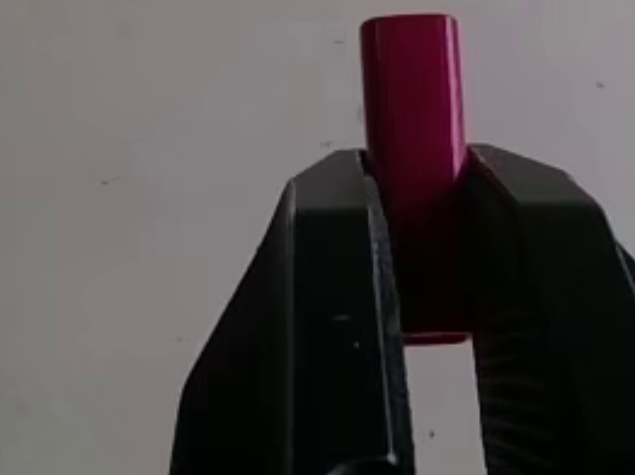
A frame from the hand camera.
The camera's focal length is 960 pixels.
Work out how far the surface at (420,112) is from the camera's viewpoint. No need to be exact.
4in
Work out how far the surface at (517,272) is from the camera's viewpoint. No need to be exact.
3in
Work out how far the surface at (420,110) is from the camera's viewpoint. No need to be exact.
4in
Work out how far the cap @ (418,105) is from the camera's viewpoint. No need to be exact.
4in
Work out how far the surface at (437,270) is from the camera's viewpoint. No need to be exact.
4in
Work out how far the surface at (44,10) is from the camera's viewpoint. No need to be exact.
7in
